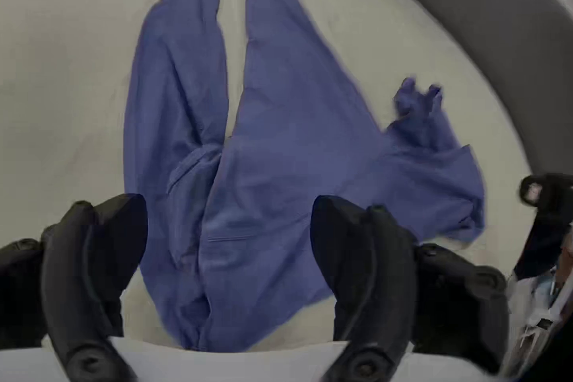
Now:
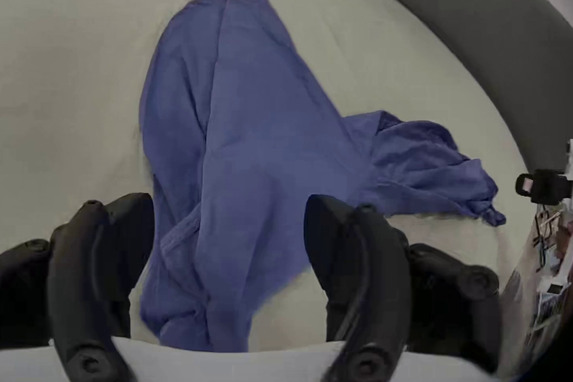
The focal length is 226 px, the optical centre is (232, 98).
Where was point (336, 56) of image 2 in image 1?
[333, 44]
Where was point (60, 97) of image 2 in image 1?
[39, 85]
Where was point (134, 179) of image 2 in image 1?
[101, 170]
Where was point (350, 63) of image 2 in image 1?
[349, 51]
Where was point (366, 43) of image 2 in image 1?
[368, 32]
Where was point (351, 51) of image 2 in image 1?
[350, 38]
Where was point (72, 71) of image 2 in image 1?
[53, 59]
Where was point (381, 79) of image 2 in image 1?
[381, 69]
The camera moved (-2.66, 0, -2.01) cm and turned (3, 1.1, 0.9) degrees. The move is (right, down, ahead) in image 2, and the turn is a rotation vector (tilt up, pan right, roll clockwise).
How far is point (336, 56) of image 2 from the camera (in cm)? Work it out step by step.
In image 1: (333, 44)
Lens distortion: too large to triangulate
Depth by eye ~ 37.5 cm
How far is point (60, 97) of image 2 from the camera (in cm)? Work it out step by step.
In image 1: (39, 85)
Lens distortion: too large to triangulate
Depth by eye ~ 21.6 cm
